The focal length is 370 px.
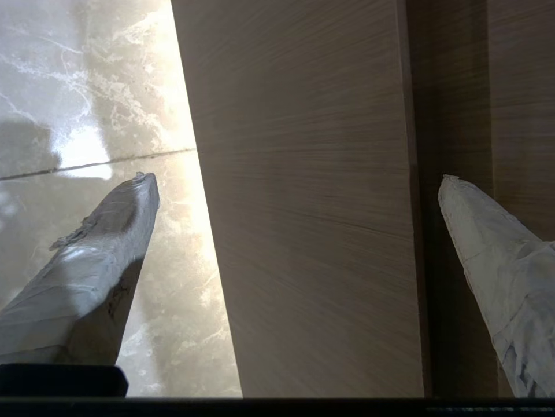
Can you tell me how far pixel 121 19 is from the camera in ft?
1.65

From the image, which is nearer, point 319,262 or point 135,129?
point 319,262

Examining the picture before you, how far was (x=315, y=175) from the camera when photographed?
0.634 ft

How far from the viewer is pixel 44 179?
18.70 inches

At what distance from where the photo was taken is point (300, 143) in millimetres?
199

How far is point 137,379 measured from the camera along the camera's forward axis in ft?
1.86

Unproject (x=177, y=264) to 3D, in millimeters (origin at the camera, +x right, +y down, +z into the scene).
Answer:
(-154, 86, 576)

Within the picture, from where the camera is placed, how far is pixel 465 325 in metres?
0.15

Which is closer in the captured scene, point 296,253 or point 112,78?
point 296,253

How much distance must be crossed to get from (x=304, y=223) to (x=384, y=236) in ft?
0.19

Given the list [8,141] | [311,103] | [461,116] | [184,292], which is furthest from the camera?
[184,292]

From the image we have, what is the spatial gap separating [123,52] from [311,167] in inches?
16.99

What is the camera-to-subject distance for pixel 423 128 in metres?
0.15

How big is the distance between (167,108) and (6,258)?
0.949 ft

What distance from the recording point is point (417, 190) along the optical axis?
5.85 inches

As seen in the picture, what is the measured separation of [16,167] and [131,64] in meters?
0.20

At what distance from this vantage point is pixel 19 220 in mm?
465

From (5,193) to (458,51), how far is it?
517mm

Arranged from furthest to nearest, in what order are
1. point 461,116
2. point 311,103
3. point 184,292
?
point 184,292 > point 311,103 > point 461,116

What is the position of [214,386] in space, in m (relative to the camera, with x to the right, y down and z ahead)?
(-0.107, 0.303, 0.633)

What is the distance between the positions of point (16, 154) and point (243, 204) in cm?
36.0

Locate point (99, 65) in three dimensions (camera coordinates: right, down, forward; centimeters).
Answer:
(-23.8, -19.1, 49.4)

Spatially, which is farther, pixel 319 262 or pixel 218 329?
pixel 218 329
